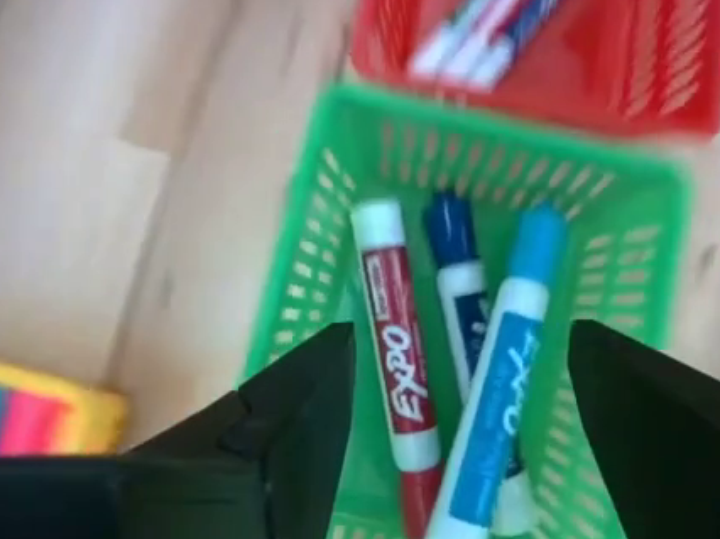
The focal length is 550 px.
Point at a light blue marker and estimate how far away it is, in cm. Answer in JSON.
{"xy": [499, 387], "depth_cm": 18.0}
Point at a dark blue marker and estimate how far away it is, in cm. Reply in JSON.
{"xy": [455, 269], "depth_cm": 19.7}
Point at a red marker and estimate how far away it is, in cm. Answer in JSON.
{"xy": [387, 359], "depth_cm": 19.1}
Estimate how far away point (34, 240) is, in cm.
20.8
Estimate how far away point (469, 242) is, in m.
0.20
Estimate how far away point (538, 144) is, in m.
0.17
